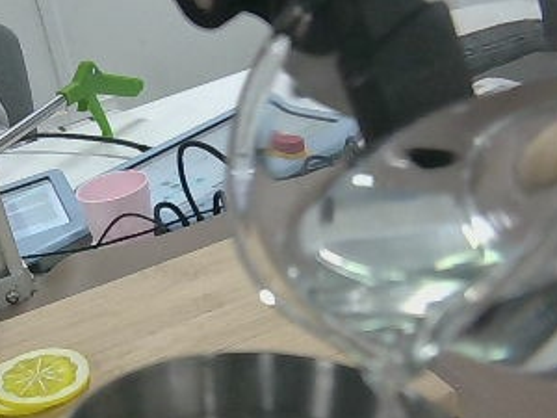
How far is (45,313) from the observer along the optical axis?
56.9cm

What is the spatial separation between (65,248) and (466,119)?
0.809 meters

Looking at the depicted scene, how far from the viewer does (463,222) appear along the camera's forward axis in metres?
0.110

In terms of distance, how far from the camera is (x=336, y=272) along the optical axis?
11.4 cm

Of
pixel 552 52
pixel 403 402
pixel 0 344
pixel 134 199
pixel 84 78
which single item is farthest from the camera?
pixel 84 78

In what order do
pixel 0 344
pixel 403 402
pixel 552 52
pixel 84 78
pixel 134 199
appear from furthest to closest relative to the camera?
1. pixel 84 78
2. pixel 134 199
3. pixel 0 344
4. pixel 403 402
5. pixel 552 52

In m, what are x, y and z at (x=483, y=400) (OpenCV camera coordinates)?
(0.104, 0.098, 0.454)

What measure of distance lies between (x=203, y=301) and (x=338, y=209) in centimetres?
44.4

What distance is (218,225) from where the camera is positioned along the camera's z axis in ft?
2.244

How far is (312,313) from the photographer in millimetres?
115

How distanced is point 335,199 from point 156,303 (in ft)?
1.494

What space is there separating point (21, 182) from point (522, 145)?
1023 mm

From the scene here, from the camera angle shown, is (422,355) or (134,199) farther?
(134,199)

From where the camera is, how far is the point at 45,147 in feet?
4.034

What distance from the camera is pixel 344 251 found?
11.4 cm

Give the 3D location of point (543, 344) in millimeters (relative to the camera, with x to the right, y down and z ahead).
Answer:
(33, 17, 114)

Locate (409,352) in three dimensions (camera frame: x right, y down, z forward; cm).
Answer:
(1.6, 1.8, 11.1)

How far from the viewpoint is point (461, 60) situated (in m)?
0.114

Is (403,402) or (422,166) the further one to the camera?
(403,402)

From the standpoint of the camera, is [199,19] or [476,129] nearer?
[476,129]

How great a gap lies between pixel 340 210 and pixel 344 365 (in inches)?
2.40

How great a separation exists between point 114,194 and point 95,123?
459mm

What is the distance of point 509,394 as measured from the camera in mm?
455
